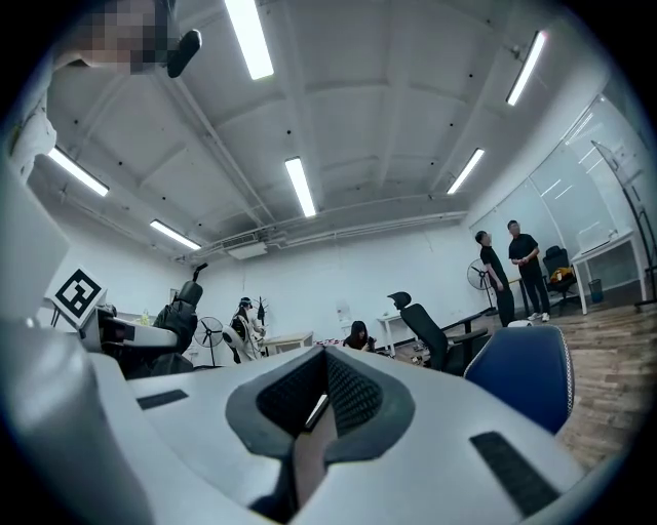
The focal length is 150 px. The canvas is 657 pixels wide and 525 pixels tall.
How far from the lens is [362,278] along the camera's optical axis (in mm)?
3324

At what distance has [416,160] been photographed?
263.6 cm

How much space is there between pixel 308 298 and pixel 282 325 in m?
0.815

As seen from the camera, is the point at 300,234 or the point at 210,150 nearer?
the point at 210,150

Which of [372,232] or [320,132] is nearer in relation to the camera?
[320,132]

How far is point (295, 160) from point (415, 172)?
2.939 meters

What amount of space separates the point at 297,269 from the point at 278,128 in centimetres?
271.6

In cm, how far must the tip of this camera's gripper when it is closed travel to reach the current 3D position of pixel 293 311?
336.9

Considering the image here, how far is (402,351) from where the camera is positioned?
2489mm

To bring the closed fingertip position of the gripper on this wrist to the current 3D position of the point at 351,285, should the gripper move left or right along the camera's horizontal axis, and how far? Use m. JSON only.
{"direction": "right", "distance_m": 0.513}

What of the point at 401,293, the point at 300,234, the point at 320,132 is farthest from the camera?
the point at 300,234

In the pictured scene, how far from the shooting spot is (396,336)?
2.914 m

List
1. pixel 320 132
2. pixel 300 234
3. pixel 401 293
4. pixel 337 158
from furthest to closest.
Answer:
pixel 300 234 > pixel 337 158 > pixel 320 132 > pixel 401 293

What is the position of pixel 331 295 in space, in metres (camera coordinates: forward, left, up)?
(3.284, -0.063, -0.596)

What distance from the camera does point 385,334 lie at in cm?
292.3

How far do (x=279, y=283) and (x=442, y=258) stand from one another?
394.3cm

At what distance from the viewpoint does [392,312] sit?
3.047m

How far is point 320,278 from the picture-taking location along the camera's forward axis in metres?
3.420

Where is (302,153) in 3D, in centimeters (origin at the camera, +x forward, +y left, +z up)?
(218.8, 42.3, 188.6)

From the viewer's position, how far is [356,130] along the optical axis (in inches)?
78.30

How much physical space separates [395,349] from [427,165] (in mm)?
4013

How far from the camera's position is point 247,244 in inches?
121.18

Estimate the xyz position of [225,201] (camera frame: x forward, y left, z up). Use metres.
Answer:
(2.497, 1.947, 1.265)

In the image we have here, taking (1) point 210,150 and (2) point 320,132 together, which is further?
(2) point 320,132

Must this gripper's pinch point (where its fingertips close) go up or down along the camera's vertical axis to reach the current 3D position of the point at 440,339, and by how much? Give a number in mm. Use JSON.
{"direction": "down", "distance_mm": 571}

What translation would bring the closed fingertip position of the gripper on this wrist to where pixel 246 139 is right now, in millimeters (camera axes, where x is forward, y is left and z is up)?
(1612, 1170, 1915)

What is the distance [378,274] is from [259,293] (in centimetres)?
277.0
